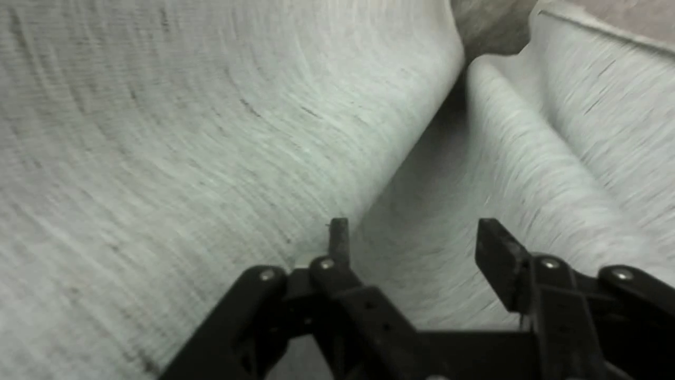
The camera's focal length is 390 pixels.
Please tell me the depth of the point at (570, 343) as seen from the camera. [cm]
8.2cm
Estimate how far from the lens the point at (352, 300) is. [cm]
9.8cm
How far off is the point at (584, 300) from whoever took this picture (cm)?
9.8cm
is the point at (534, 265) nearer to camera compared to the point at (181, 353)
No
